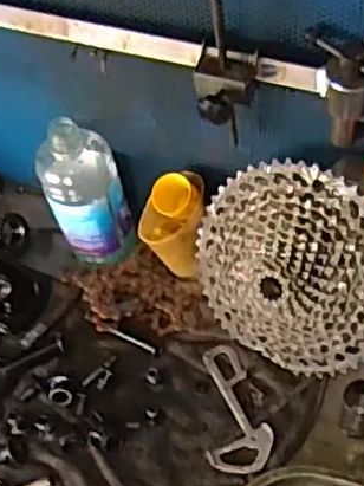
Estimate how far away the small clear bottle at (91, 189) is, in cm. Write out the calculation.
Edges: (57, 117), (110, 263)
Physical span ≈ 15.4 cm
Span in pixels = √((110 − 57)² + (263 − 117)²) = 155 px
Focal length ≈ 700 px
Depth = focal length × physical span / span in pixels = 700 × 15.4 / 155 = 69.5 cm
